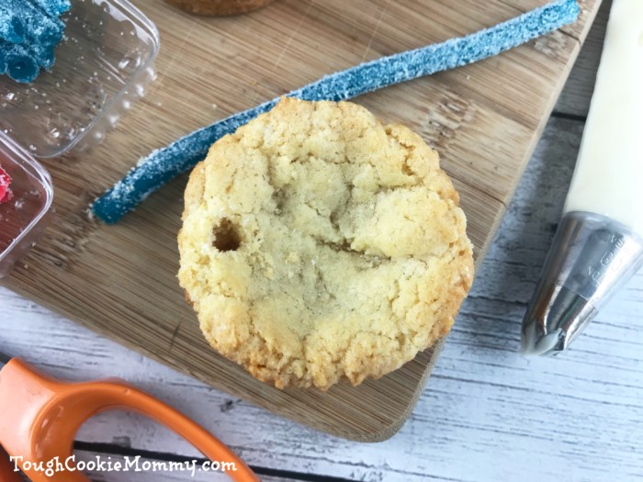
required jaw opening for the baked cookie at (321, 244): 7.1 cm
